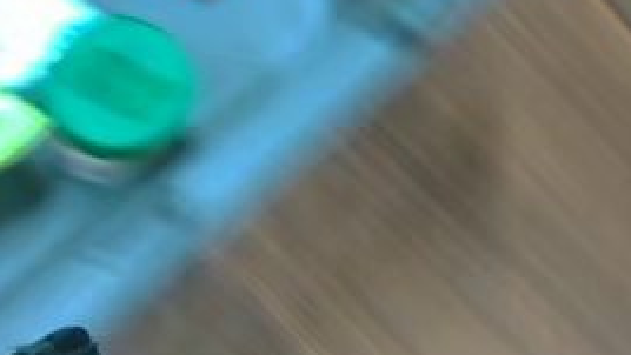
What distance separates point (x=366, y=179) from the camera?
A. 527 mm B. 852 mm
A
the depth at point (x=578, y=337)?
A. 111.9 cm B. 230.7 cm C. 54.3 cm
C
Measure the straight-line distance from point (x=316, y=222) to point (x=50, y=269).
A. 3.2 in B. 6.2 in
B
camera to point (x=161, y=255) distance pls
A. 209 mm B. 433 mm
A
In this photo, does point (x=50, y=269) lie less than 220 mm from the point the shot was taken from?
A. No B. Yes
A
